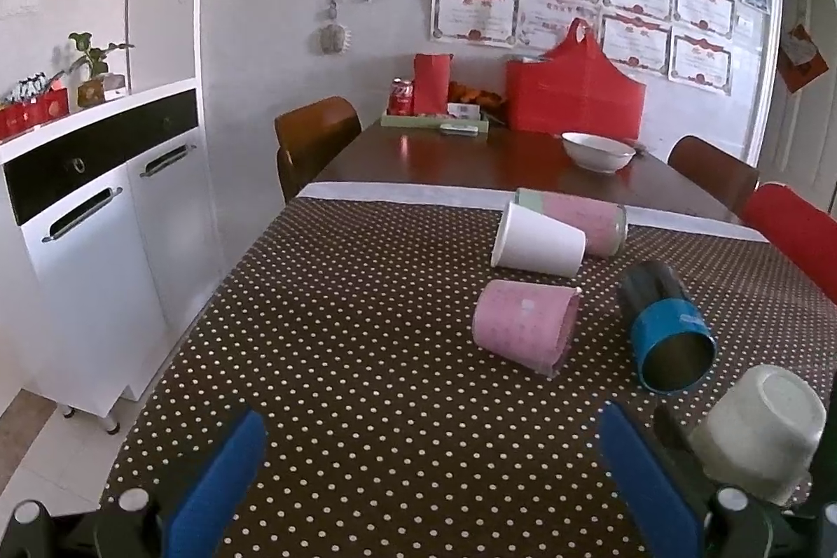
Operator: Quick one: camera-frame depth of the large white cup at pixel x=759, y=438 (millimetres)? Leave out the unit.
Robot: 151
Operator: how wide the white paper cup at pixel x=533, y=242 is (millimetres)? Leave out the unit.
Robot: 59
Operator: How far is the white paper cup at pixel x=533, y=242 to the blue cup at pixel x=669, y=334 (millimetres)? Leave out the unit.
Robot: 182
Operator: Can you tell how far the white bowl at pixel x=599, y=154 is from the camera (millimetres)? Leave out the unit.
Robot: 833
